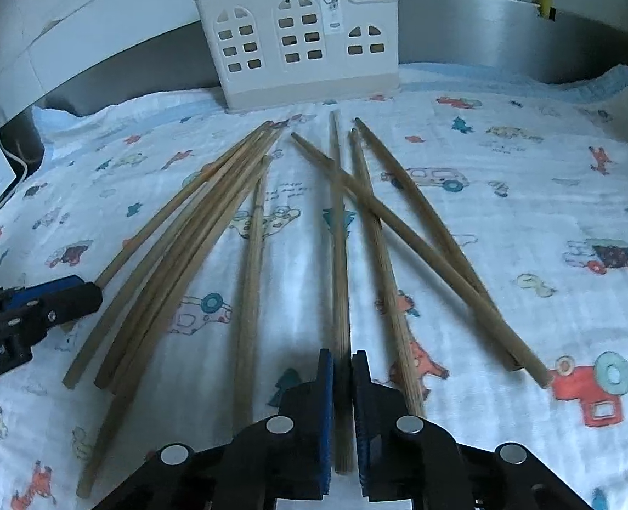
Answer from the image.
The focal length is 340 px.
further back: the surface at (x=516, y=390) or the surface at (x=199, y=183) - the surface at (x=199, y=183)
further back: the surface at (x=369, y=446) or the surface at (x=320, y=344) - the surface at (x=320, y=344)
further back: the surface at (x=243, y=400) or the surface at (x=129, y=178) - the surface at (x=129, y=178)
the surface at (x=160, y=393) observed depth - 13.3cm
